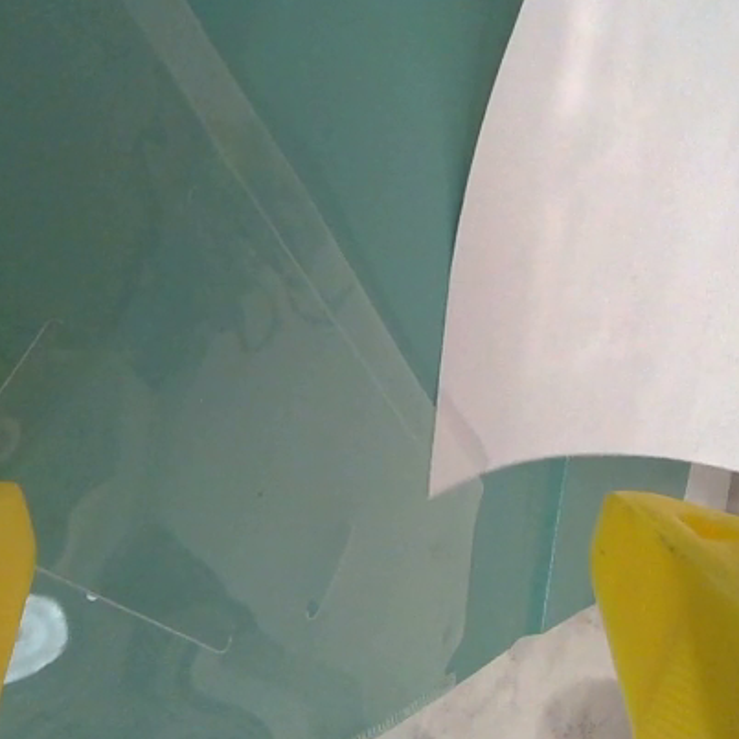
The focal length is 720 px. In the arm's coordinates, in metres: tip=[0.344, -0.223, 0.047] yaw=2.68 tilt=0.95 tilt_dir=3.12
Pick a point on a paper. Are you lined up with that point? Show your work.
Paper: pixel (673, 274)
Spot straight below the gripper: (149, 460)
Gap right in the picture: about 0.195 m
Gap up in the picture: about 0.015 m
Picture right, in the arm's axes = (cos(yaw), sin(yaw)) = (cos(2.68), sin(2.68)) = (-0.895, 0.445)
Picture up, in the arm's axes = (-sin(yaw), cos(yaw)) = (-0.445, -0.895)
Move = gap right * picture right + gap up * picture up = 0.195 * (-0.895, 0.445) + 0.015 * (-0.445, -0.895) = (-0.181, 0.073) m
Target = tip + move = (0.344, -0.223) + (-0.181, 0.073) = (0.163, -0.150) m
Length of the move = sqrt((-0.181)^2 + 0.073^2) = 0.195 m
Lined up (within 0.02 m)? 0.195 >= 0.02, so no
